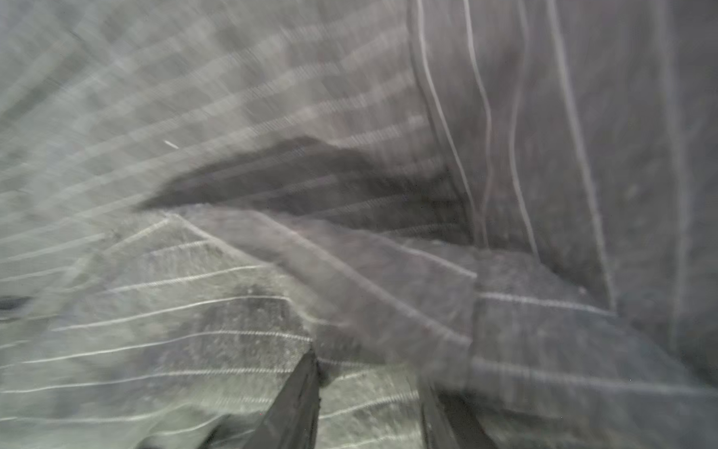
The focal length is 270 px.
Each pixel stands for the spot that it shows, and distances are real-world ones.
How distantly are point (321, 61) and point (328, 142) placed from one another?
26mm

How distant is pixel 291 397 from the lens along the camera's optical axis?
2.94 inches

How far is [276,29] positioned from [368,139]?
2.03 inches

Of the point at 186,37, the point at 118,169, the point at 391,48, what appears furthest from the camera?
the point at 118,169

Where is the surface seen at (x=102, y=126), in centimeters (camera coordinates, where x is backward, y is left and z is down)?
(-13.1, 12.2, -4.4)

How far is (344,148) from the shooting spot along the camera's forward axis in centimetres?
9.8

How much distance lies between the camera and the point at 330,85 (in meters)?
0.095

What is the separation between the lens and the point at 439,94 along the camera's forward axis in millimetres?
82

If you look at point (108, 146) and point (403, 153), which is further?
point (108, 146)

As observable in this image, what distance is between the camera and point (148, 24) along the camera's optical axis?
0.376 feet

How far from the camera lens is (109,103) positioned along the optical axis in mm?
128

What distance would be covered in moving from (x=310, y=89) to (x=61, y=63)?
0.452 feet

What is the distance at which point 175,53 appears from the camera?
11.2 cm

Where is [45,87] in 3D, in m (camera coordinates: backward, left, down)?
(-0.140, 0.161, -0.066)

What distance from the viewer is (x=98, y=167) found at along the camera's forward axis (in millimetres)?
135

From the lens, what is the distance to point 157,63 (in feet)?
0.380

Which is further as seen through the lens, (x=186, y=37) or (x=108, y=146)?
(x=108, y=146)

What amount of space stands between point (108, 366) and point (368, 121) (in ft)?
0.475

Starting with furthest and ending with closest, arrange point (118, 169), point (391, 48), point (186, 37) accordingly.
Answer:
point (118, 169) → point (186, 37) → point (391, 48)

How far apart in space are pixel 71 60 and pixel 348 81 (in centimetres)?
14.4

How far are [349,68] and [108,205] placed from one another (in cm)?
13.3

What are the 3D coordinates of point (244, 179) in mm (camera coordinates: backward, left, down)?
(-111, 46, -17)

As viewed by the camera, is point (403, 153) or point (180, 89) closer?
point (403, 153)
